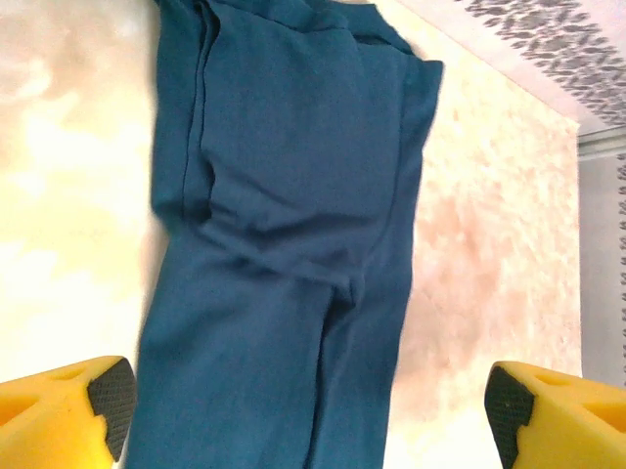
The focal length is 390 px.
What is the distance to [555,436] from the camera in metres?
0.069

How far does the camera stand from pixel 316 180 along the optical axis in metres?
0.272

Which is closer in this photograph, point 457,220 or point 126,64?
point 126,64

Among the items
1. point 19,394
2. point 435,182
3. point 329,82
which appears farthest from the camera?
point 435,182

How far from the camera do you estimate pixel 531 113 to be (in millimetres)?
527

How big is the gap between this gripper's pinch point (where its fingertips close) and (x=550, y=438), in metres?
0.050

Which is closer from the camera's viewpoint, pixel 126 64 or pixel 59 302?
pixel 59 302

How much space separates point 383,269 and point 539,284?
13.12 inches

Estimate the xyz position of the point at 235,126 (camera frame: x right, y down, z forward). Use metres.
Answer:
(-0.043, -0.067, 0.233)

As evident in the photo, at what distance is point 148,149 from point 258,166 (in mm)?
65

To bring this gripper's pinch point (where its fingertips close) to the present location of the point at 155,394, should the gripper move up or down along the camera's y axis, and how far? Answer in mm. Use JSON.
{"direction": "down", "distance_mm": 49}

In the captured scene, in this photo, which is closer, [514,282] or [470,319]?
[470,319]

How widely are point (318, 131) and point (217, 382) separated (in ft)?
0.587

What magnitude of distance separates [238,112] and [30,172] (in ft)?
0.372

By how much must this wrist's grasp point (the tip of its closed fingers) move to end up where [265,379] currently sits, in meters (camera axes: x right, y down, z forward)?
(-0.027, 0.055, 0.148)

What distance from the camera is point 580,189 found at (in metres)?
0.692

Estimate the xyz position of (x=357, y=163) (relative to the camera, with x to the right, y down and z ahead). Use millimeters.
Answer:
(39, -57, 297)

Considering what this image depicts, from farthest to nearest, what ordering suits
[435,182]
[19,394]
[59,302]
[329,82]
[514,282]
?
1. [514,282]
2. [435,182]
3. [329,82]
4. [59,302]
5. [19,394]

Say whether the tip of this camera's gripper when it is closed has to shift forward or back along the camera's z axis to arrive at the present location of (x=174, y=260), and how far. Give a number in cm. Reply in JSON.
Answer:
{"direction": "forward", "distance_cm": 11.9}

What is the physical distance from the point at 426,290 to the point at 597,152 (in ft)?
1.760

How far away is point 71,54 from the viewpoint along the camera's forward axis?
19.3cm

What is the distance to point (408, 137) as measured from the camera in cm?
33.8

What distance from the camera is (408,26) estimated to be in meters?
0.363

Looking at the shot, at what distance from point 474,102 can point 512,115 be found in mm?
90

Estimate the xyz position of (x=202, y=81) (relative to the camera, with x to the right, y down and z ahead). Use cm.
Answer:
(-6.1, -9.1, 22.4)

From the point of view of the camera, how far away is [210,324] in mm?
219

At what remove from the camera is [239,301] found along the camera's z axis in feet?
0.754
